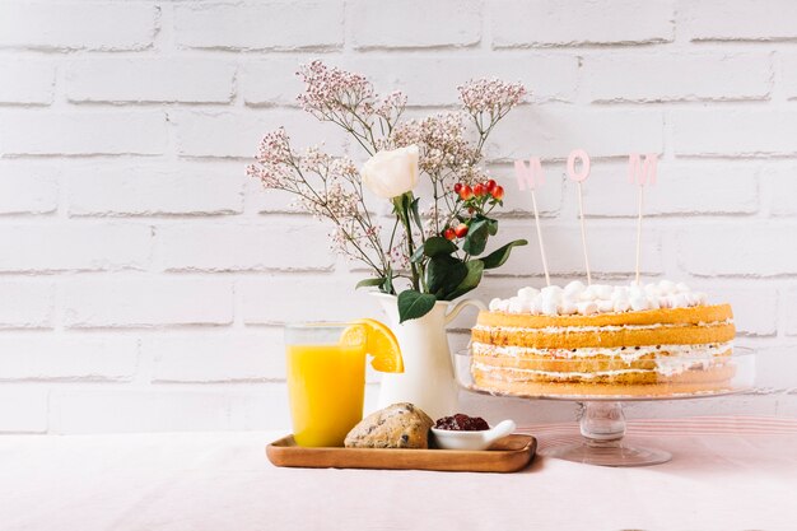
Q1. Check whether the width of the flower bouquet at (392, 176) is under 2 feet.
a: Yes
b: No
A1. a

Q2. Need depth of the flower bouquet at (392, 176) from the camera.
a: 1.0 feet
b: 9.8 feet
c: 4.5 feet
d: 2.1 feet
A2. c

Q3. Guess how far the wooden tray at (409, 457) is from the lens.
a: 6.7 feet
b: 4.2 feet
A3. b

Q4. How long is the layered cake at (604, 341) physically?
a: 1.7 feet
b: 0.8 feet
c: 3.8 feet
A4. b

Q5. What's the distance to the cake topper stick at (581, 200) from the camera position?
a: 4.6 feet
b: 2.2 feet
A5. a

